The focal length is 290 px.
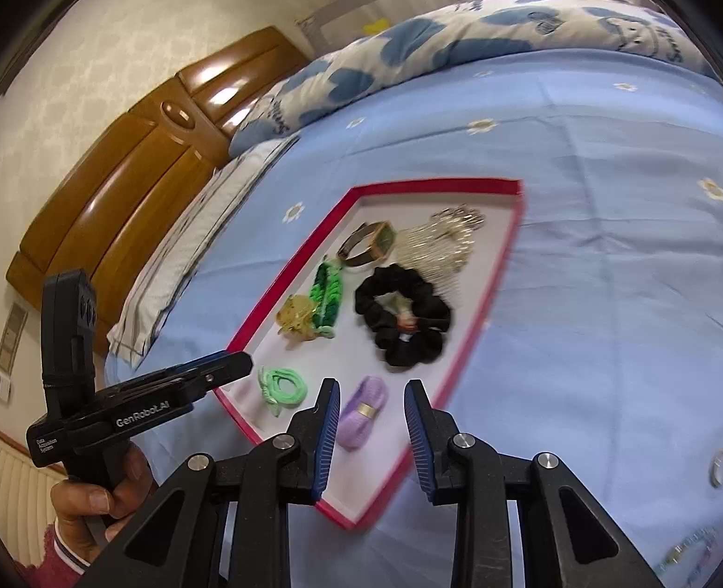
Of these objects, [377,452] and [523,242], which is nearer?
[377,452]

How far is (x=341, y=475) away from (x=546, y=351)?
0.505ft

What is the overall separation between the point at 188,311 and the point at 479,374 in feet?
1.63

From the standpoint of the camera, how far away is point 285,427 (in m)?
0.21

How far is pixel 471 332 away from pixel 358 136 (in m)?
0.50

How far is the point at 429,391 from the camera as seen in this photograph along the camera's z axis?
0.568 ft

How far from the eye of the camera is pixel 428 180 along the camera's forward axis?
278 mm

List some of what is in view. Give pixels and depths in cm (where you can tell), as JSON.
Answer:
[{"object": "red-rimmed tray", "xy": [481, 319], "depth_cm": 17.4}, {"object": "light green hair tie", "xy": [281, 387]}, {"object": "purple hair tie", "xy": [363, 410]}, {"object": "ring", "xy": [720, 465]}]

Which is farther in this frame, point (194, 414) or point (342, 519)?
point (194, 414)

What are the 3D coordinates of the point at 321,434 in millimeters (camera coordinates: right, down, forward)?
(-13, 44, 83)

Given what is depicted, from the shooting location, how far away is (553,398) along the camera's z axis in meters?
0.13

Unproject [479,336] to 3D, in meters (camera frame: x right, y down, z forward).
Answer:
(0.078, 0.027, 0.177)

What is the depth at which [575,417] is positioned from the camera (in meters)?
0.12

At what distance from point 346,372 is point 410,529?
0.12 meters

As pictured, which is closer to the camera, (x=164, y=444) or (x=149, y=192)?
(x=164, y=444)

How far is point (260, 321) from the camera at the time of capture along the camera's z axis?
288 mm

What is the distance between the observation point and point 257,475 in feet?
0.20

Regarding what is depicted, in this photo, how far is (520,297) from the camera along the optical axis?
0.588 feet
